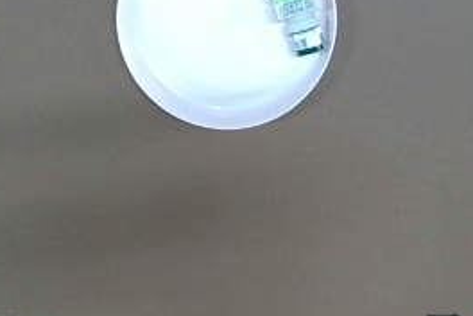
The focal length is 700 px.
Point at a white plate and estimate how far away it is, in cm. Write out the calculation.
Pixel: (205, 47)
Edge pixels: (117, 18), (335, 18)
Size in pixels = 335 - 117 = 218 px
True size ≈ 18.4 cm
Distance from the camera = focal length * true size / size in pixels = 700 * 18.4 / 218 = 59.1 cm
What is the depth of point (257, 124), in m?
0.607
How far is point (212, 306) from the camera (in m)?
0.631
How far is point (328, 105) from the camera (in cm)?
60.4
